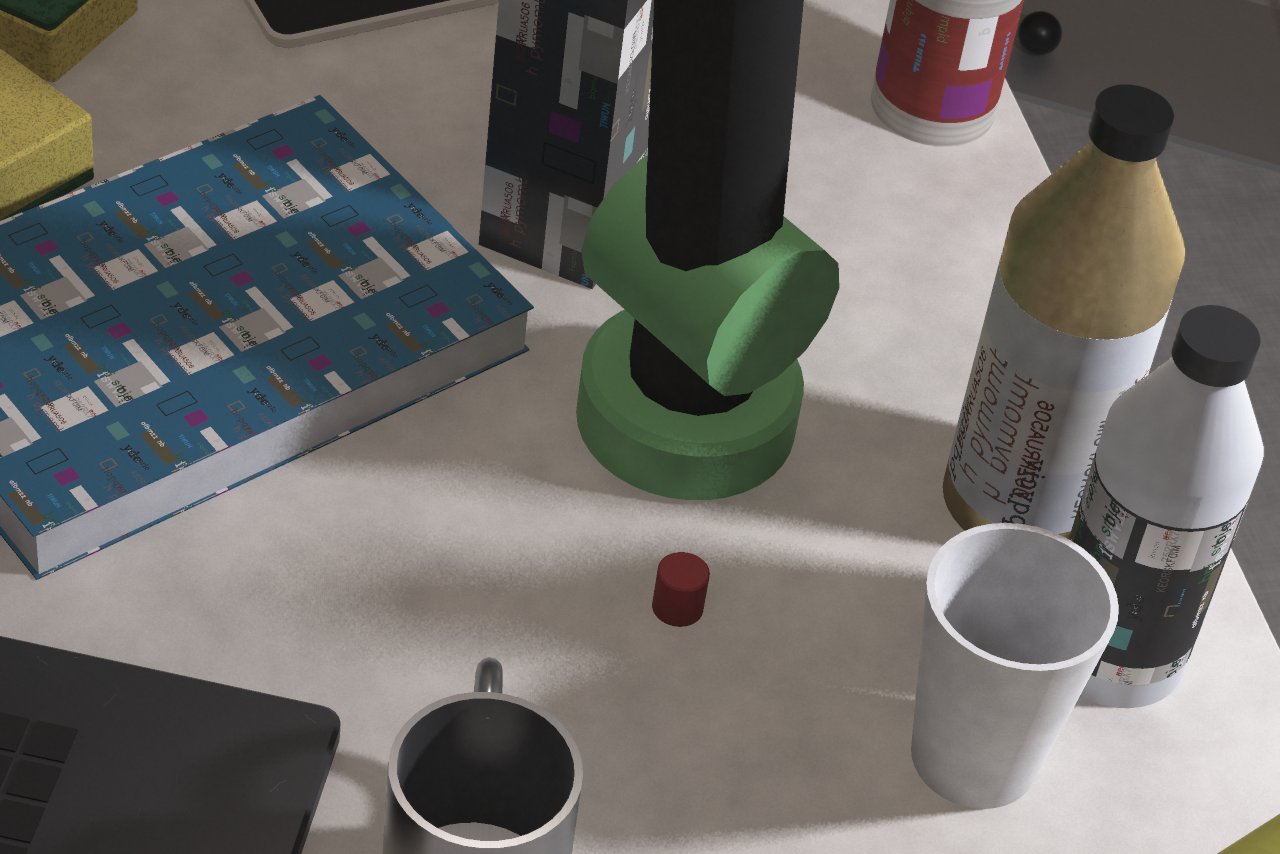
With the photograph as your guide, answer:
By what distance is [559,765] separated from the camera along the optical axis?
3.441 feet

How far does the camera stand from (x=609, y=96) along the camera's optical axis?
1.24 meters

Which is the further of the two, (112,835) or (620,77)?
(620,77)

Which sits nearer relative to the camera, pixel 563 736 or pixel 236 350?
pixel 563 736

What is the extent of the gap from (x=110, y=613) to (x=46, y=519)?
45 mm

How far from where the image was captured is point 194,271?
1.26 m

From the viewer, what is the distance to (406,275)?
127.1 centimetres

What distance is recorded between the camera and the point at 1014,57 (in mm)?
2821

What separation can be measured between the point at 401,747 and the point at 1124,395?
308mm

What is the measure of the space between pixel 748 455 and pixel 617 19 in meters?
0.19

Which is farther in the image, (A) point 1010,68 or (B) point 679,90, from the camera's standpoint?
(A) point 1010,68

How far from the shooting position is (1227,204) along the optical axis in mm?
2713

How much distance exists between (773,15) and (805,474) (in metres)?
0.26

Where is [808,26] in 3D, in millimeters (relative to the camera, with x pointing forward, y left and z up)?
(1467, -85, 202)

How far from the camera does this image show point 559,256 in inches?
51.59

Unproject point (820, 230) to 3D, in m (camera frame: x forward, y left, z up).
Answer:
(1.360, -0.085, 0.092)

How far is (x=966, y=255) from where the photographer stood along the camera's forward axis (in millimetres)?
1358
